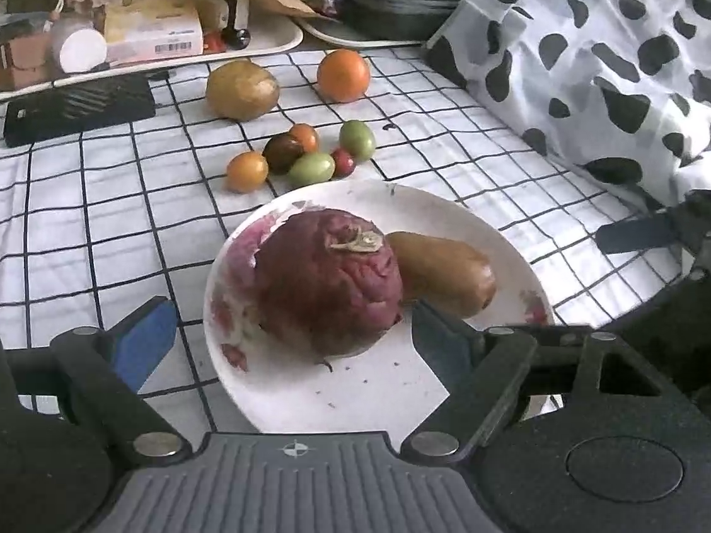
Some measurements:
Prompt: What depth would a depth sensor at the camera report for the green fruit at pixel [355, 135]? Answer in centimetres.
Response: 38.0 cm.

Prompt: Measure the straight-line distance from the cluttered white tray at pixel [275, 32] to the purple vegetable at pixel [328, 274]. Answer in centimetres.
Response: 42.0 cm.

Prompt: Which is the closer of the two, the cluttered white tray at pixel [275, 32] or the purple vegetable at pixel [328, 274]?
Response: The purple vegetable.

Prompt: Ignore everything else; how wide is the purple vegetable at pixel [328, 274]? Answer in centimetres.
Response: 6.9 cm.

